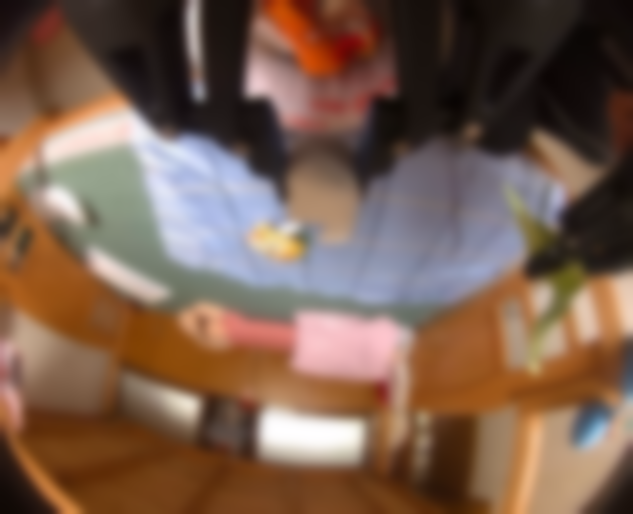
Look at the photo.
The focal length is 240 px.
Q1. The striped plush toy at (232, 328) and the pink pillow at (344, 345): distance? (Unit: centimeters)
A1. Approximately 59.3 cm.

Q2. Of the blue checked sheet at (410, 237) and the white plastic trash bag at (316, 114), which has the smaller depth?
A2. The white plastic trash bag.

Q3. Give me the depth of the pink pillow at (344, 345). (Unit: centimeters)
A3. Approximately 109.4 cm.

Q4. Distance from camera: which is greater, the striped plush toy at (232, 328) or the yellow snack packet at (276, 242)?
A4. The striped plush toy.

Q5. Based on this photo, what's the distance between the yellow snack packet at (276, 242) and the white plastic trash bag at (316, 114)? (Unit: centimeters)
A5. Approximately 29.9 cm.

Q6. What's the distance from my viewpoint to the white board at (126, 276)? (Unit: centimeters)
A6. Approximately 98.4 cm.

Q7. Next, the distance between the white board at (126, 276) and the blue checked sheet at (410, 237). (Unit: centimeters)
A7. Approximately 131.4 cm.

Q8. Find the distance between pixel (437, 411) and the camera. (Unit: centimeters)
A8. Approximately 80.8 cm.

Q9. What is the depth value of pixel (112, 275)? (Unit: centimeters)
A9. Approximately 100.5 cm.

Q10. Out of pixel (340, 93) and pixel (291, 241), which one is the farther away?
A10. Pixel (291, 241).

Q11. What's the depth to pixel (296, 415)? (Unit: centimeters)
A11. Approximately 138.8 cm.

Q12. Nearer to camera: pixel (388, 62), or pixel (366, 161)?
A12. Pixel (366, 161).

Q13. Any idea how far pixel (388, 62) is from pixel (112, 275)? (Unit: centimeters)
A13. Approximately 152.2 cm.

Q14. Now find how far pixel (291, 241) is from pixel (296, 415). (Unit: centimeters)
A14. Approximately 140.2 cm.

